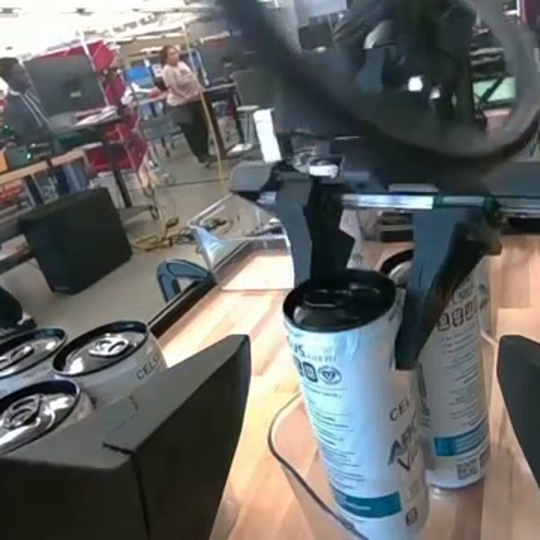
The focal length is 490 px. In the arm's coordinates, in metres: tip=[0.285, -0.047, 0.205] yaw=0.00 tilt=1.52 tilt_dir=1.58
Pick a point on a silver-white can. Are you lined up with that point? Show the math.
Silver-white can: pixel (113, 359)
Where the gripper would land if lowered straight down: below the image
Gap right in the image ≈ -0.146 m
Gap up in the image ≈ 0.129 m
Image right, in the arm's axes = (cos(yaw), sin(yaw)) = (cos(0.00), sin(0.00)) = (1.000, 0.000)
Image up, in the arm's axes = (-sin(yaw), cos(yaw)) = (0.000, 1.000)
Move = gap right * image right + gap up * image up = -0.146 * (1.000, 0.000) + 0.129 * (0.000, 1.000) = (-0.146, 0.129) m
New position = tip + move = (0.285, -0.047) + (-0.146, 0.129) = (0.139, 0.082) m
Length of the move = sqrt((-0.146)^2 + 0.129^2) = 0.195 m
Lined up (within 0.02 m)? 0.195 >= 0.02, so no
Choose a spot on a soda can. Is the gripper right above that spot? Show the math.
Soda can: pixel (452, 411)
Where the gripper would land if lowered straight down: below the image
Gap right in the image ≈ 0.032 m
Gap up in the image ≈ 0.146 m
Image right, in the arm's axes = (cos(yaw), sin(yaw)) = (cos(0.00), sin(0.00)) = (1.000, 0.000)
Image up, in the arm's axes = (-sin(yaw), cos(yaw)) = (0.000, 1.000)
Move = gap right * image right + gap up * image up = 0.032 * (1.000, 0.000) + 0.146 * (0.000, 1.000) = (0.032, 0.146) m
New position = tip + move = (0.285, -0.047) + (0.032, 0.146) = (0.317, 0.099) m
Length of the move = sqrt(0.032^2 + 0.146^2) = 0.149 m
Lined up (within 0.02 m)? 0.149 >= 0.02, so no
